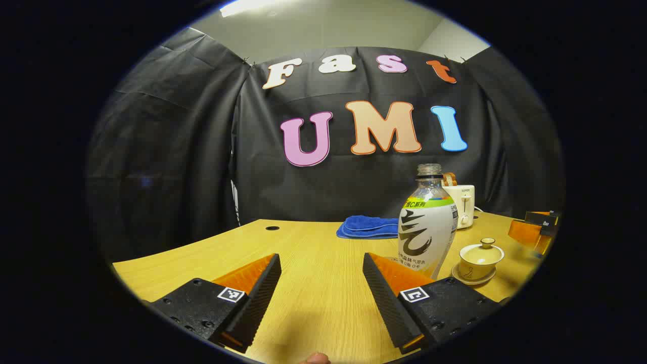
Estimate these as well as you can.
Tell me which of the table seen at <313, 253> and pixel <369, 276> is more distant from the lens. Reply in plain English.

The more distant is the table seen at <313, 253>.

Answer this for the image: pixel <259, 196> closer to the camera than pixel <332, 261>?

No.

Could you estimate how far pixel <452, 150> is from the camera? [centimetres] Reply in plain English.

58.9cm or so.

